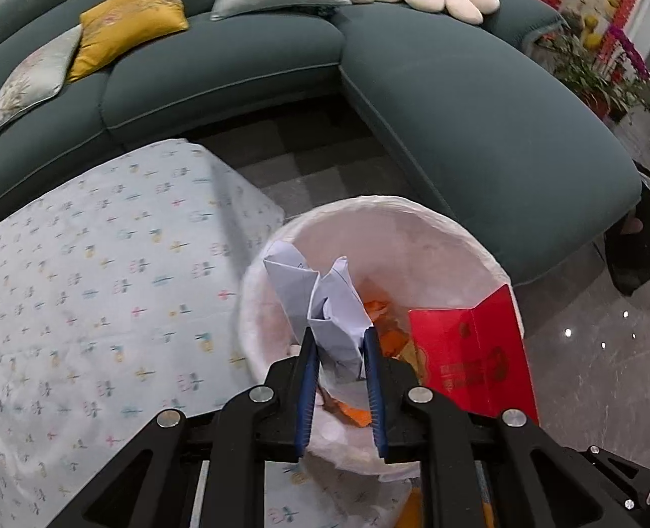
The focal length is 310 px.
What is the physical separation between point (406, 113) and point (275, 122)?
644 mm

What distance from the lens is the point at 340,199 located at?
91.0 cm

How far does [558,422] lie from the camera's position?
0.603m

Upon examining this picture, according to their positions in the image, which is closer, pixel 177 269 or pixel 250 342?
pixel 250 342

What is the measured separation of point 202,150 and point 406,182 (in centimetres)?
72.5

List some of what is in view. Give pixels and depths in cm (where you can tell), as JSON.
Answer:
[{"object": "white bag", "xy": [466, 239], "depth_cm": 29.1}, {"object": "teal sectional sofa", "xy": [465, 95], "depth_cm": 54.1}, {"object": "crumpled white paper", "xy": [335, 311], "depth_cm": 11.8}, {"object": "pale patterned cloth", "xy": [64, 306]}, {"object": "red envelope", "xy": [470, 351]}]

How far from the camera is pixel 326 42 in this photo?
0.705 metres

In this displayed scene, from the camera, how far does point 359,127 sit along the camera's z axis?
1.069m

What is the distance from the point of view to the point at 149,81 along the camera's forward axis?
601 millimetres

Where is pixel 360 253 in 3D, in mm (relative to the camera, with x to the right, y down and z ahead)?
(42, -12, 367)

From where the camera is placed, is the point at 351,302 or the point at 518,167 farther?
the point at 518,167

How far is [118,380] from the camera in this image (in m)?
0.232

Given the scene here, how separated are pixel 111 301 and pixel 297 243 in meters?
0.210

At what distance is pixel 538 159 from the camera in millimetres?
474

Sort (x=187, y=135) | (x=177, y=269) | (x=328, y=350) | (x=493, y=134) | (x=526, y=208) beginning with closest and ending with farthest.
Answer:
(x=328, y=350)
(x=177, y=269)
(x=526, y=208)
(x=493, y=134)
(x=187, y=135)

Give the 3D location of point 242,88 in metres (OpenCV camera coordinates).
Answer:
(-0.227, -0.469, 0.717)

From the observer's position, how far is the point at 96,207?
32.7cm

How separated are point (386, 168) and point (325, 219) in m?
0.762
